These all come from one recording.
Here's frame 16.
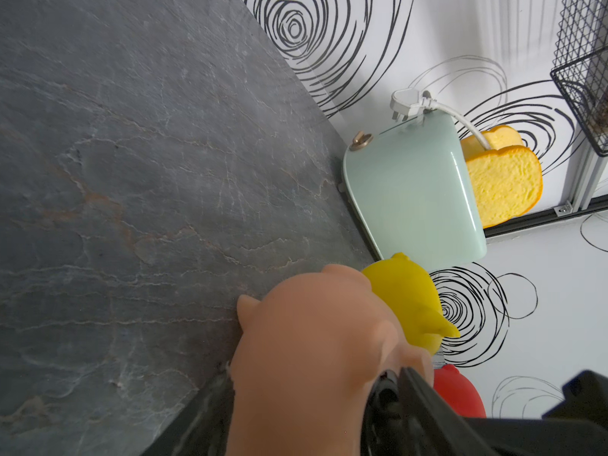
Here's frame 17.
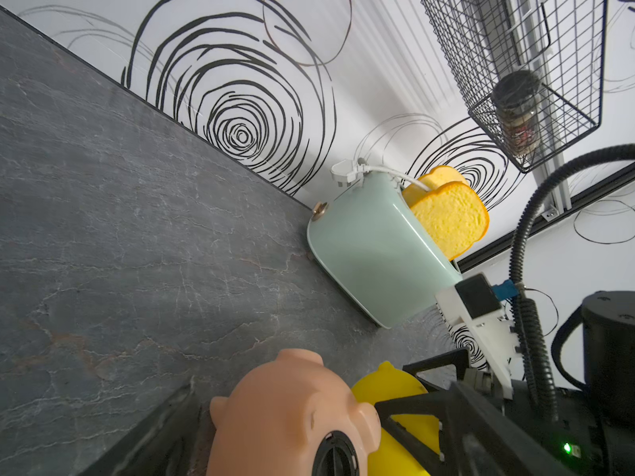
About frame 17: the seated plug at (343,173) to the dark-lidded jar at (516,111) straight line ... 0.205 metres
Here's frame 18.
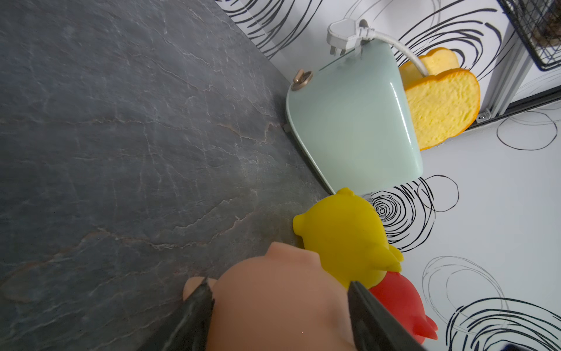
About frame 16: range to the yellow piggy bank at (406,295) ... 0.262 metres
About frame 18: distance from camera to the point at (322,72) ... 0.285 metres
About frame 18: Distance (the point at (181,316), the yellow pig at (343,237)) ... 0.183 metres
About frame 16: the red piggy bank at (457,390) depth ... 0.354 metres
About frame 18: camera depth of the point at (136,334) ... 0.109 metres
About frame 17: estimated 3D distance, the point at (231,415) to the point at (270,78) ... 0.406 metres
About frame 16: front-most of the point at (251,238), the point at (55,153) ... the point at (55,153)
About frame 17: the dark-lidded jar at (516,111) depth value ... 0.285 metres
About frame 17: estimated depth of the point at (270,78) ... 0.404 metres
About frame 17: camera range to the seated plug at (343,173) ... 0.376 metres
